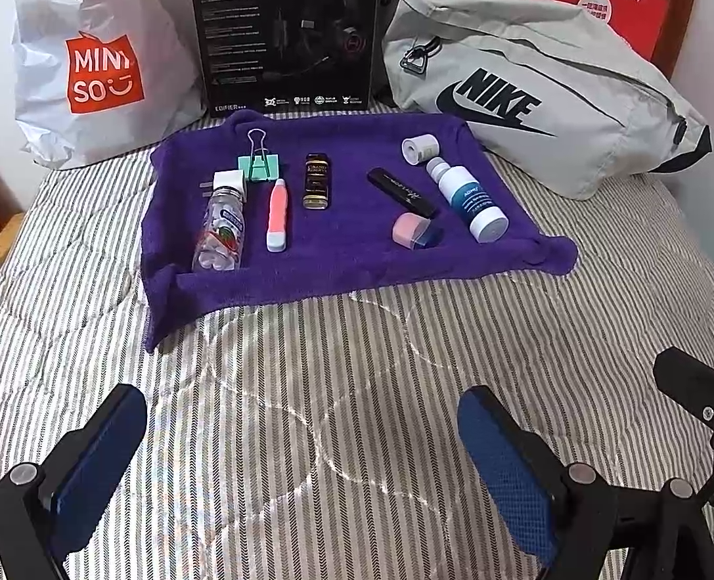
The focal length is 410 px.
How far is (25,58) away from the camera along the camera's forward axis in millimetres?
272

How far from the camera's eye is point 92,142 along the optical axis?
0.372m

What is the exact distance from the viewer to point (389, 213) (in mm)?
381

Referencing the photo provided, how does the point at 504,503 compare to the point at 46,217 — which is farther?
the point at 46,217

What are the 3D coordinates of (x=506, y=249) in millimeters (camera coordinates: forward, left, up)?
(325, -127, 33)

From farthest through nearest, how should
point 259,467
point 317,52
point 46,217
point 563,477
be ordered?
point 317,52
point 46,217
point 259,467
point 563,477

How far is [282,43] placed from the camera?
0.404m

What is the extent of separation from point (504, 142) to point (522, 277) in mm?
175

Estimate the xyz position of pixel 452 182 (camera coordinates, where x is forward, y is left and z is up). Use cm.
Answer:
(37.0, -9.3, 10.1)

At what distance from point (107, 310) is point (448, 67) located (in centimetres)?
44.7

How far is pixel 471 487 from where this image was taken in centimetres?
24.4

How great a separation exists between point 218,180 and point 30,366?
24.6cm

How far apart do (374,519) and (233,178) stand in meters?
0.311

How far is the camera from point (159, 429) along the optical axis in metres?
0.247

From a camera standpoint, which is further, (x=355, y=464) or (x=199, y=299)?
(x=199, y=299)

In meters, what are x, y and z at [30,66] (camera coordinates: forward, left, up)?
(0.280, 0.348, 0.247)

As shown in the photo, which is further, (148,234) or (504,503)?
(148,234)

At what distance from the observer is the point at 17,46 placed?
259mm

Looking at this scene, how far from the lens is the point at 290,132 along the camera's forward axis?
415 mm

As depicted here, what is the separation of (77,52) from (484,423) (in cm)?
45.7

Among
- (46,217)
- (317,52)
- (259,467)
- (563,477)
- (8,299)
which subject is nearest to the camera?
(563,477)

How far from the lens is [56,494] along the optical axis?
2.18 inches

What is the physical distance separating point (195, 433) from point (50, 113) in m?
0.389
